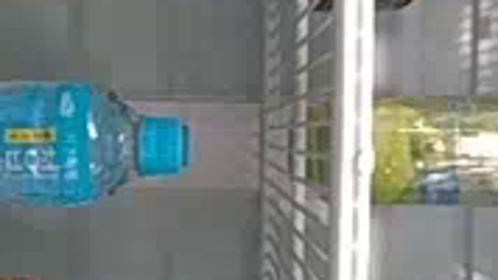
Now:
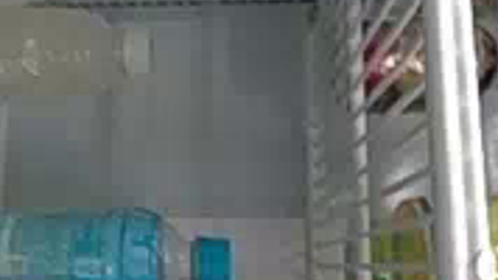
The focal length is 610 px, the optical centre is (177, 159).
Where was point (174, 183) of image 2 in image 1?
[142, 70]
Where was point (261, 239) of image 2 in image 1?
[220, 122]
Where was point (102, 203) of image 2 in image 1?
hidden
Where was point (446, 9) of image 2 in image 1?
out of view
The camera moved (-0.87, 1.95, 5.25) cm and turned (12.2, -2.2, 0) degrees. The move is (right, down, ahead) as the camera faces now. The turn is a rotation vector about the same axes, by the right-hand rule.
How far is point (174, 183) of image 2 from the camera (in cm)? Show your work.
Match in image 1: (142, 70)
Lens distortion: small
Corrected for the turn = (142, 70) rotated by (-12.2, 2.2, 0) degrees = (166, 201)
Disparity in y = 201 - 183 = 18 px
Pixels from centre = 201 - 159 = 42 px
Depth = (focal length * move down - pixels from centre * move ahead) / disparity = (610 * 1.95 - 42 * 5.25) / 18 = (1189.5 - 220.5) / 18 = 969 / 18 = 53.8 cm
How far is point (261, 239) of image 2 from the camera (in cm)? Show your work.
Match in image 1: (220, 122)
Lens distortion: small
Corrected for the turn = (220, 122) rotated by (-12.2, 2.2, 0) degrees = (244, 253)
Disparity in x = 244 - 261 = -17 px
Pixels from centre = 244 - 177 = 67 px
Depth = (focal length * move right - pixels from centre * move ahead) / disparity = (610 * (-0.87) - 67 * 5.25) / (-17) = (-530.7 - 351.75) / (-17) = -882.45 / (-17) = 51.9 cm
